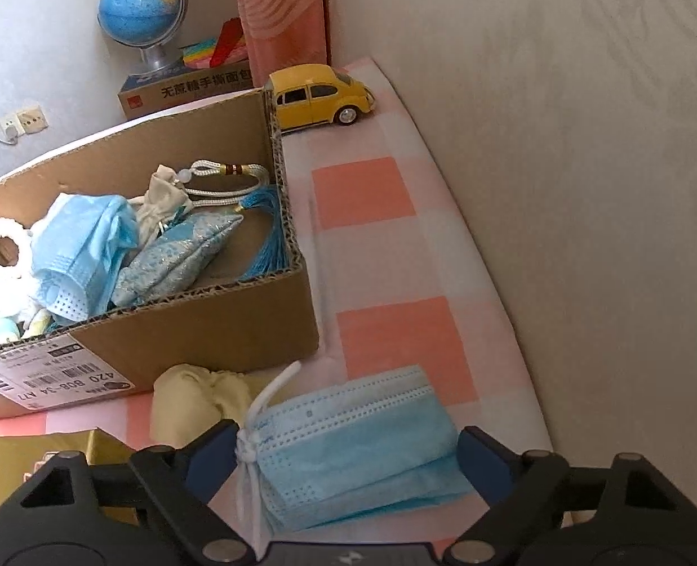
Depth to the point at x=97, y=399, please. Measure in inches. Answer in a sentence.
Looking through the camera, the point at x=97, y=399 is about 7.0 in away.

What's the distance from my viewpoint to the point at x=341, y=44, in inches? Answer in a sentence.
The camera sees the point at x=341, y=44 at a depth of 23.0 in.

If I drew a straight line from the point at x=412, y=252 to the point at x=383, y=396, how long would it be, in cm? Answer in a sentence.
A string stretched from the point at x=412, y=252 to the point at x=383, y=396 would measure 10.2 cm.

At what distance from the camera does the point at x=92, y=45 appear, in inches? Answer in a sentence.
The camera is separated from the point at x=92, y=45 by 34.1 in.

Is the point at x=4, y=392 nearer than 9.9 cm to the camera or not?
no

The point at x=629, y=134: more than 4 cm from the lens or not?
yes

